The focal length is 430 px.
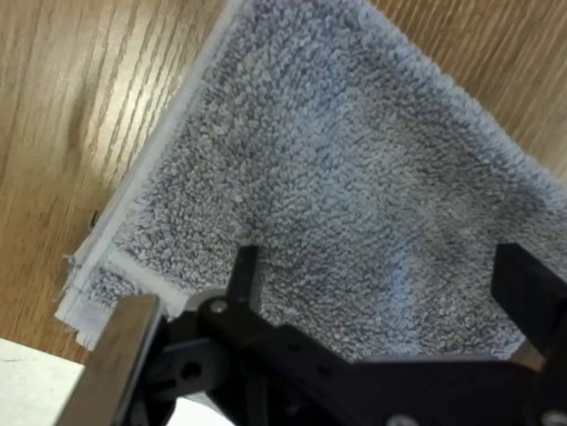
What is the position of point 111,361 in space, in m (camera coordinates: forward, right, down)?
(0.094, -0.036, 0.031)

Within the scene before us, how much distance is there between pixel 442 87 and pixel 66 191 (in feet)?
0.503

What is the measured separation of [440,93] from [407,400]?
0.370ft

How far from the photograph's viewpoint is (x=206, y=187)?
0.169 m

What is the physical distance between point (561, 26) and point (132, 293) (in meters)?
0.192

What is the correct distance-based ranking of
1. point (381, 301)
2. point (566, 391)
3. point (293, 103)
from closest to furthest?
1. point (566, 391)
2. point (293, 103)
3. point (381, 301)

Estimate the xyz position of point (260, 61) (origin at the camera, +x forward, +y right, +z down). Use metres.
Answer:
(0.152, -0.008, -0.053)

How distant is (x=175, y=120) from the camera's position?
0.537 ft

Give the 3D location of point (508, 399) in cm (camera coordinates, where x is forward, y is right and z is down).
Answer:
(8.2, 4.4, 3.6)

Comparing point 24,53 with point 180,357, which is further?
point 24,53

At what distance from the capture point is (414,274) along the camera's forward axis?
17.6cm

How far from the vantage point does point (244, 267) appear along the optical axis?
0.452ft

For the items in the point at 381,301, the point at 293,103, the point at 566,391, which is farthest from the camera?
the point at 381,301

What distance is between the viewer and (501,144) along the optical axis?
15.4 centimetres

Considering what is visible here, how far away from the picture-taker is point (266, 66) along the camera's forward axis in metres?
0.153

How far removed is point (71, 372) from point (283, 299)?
0.375ft

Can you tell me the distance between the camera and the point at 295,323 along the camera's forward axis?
188 millimetres

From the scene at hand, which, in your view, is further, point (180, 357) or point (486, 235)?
point (486, 235)

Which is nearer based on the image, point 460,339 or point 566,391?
point 566,391

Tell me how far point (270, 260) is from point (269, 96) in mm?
65

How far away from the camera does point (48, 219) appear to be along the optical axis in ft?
0.617

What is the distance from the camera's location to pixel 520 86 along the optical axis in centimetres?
15.7

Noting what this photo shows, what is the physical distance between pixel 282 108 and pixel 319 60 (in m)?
0.021
